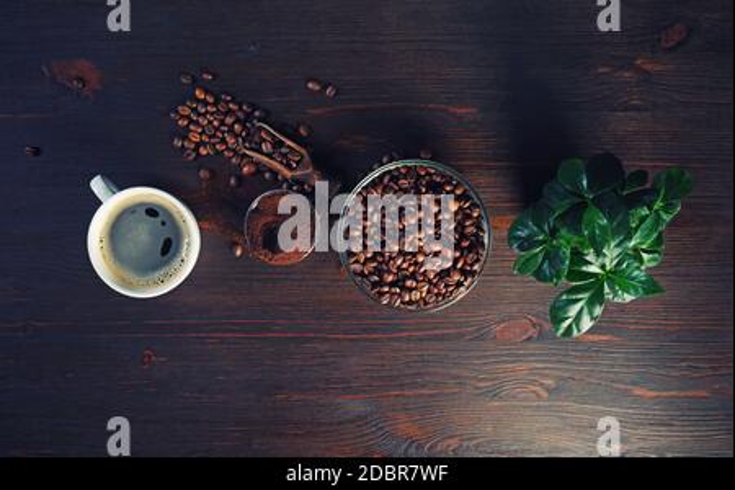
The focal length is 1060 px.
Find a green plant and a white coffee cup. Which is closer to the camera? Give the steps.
Green plant: pixel (596, 236), depth ≈ 74.2 cm
White coffee cup: pixel (141, 239), depth ≈ 83.9 cm
Comparison: 74.2 < 83.9
Closer: green plant
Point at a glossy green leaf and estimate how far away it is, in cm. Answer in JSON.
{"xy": [629, 283], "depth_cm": 76.7}
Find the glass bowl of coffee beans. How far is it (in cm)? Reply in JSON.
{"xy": [414, 236], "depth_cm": 82.9}
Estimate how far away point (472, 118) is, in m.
0.867
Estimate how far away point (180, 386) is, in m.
0.875
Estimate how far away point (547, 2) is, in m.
0.869
